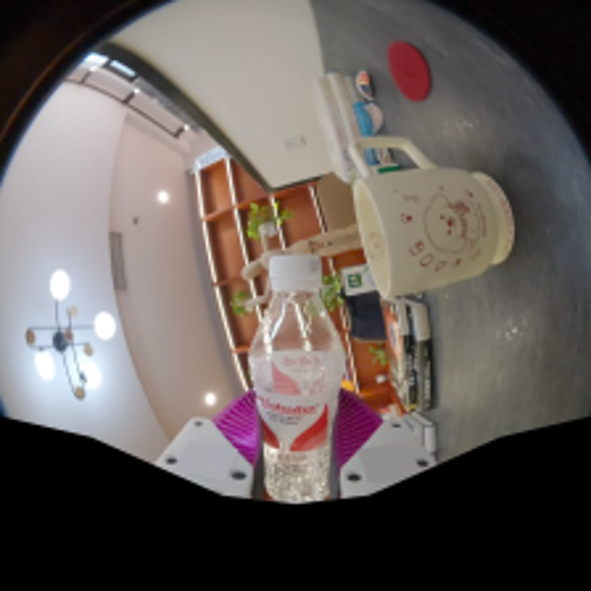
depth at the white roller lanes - not visible
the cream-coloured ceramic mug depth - 0.11 m
